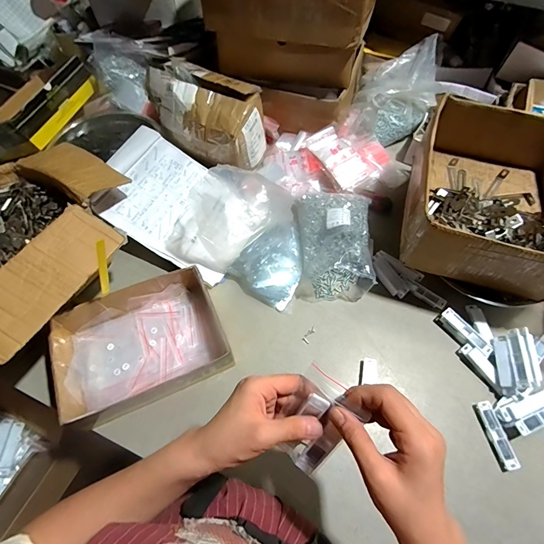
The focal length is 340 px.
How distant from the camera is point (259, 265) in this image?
24.80 inches

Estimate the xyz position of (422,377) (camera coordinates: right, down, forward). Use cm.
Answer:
(25.1, 17.6, 56.2)

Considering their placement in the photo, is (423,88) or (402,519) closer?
(402,519)

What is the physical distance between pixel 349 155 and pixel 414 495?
632 mm

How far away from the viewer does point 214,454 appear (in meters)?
0.318

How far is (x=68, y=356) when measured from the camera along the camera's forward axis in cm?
53.7

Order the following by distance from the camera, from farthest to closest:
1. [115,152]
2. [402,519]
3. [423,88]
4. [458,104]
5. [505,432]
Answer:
[423,88], [115,152], [458,104], [505,432], [402,519]

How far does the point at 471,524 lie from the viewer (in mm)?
465

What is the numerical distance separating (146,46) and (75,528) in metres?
0.871

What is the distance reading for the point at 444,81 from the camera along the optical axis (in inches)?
32.63

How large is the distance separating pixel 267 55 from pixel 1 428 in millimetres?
889

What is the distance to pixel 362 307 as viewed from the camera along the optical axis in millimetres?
621

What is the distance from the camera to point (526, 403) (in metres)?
0.513

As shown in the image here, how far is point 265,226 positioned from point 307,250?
3.61 inches

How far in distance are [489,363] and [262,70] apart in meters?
0.726

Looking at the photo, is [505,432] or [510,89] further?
[510,89]

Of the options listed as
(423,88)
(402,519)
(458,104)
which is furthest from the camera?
(423,88)

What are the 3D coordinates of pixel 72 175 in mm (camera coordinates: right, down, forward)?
(-338, -164, 572)

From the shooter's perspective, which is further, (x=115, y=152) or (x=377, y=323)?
(x=115, y=152)

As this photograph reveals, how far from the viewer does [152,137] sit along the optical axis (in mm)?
700

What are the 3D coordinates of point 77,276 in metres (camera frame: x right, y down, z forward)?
(-0.279, 0.007, 0.486)

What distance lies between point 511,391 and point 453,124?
0.479 metres

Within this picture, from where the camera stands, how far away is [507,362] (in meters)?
0.532
